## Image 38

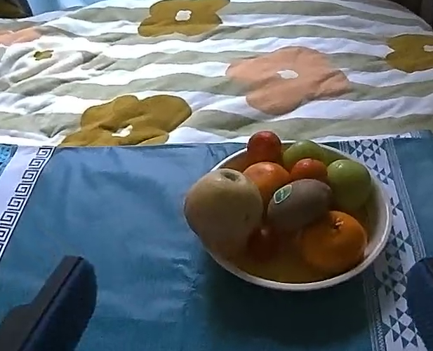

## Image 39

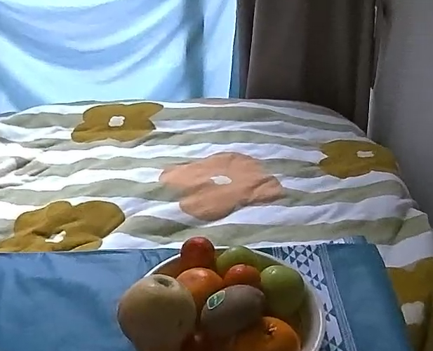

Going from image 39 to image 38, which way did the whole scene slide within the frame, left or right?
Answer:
right
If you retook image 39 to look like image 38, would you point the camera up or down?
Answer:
down
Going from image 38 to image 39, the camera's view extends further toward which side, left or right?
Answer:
right
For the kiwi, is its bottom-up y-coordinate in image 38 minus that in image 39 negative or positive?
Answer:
positive
